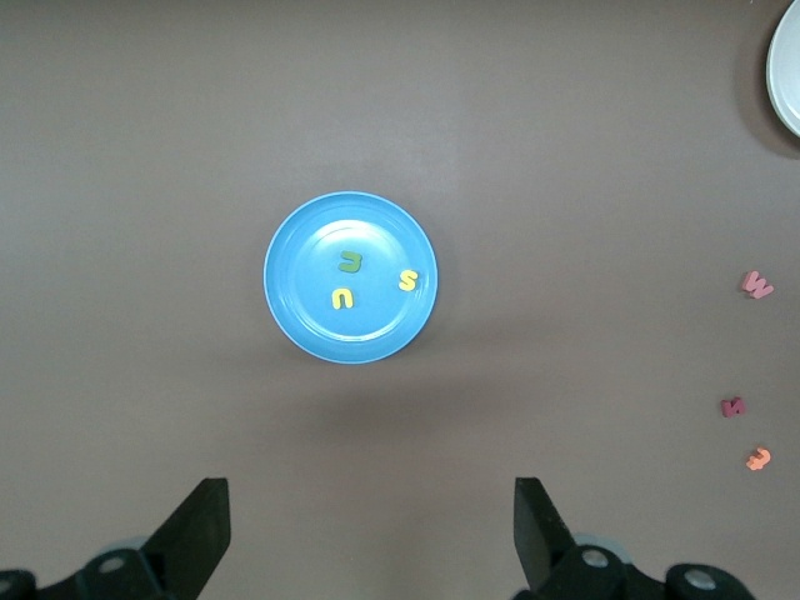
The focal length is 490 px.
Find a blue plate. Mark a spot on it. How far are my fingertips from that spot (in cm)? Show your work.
Where the fingertips would meet: pixel (373, 488), depth: about 16.4 cm
Blue plate: pixel (351, 275), depth: about 57.0 cm
Forward = object depth - fingertip depth = 57.0 - 16.4 = 40.6 cm
Right of the fingertips: about -5.1 cm
Down from the fingertips: about -9.7 cm
Straight-line distance = sqrt(forward^2 + right^2 + down^2) = sqrt(40.6^2 + (-5.1)^2 + (-9.7)^2) = 42.1 cm
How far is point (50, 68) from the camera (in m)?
0.531
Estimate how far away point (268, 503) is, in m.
0.611
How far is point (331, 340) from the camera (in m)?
0.574
